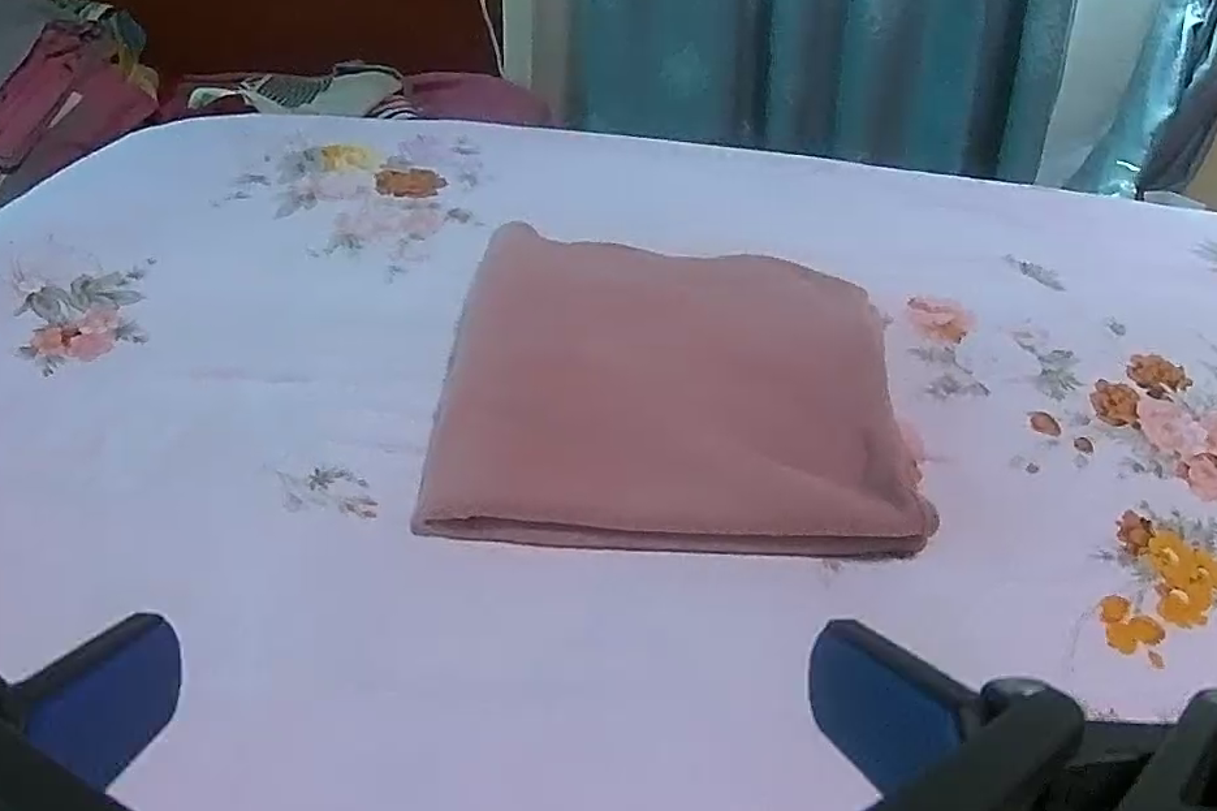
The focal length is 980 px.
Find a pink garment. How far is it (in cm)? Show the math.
Position in the image: (673, 393)
Opposite edges: (445, 375), (905, 433)
Apparent size = sqrt((905 - 445)^2 + (433 - 375)^2) = 464 px
True size ≈ 25.8 cm
Distance = focal length * true size / apparent size = 980 * 25.8 / 464 = 54.5 cm
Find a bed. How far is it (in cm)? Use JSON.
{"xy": [263, 660], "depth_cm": 41.6}
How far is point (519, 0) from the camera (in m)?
1.648
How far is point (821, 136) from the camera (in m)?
1.636
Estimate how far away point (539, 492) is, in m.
0.476
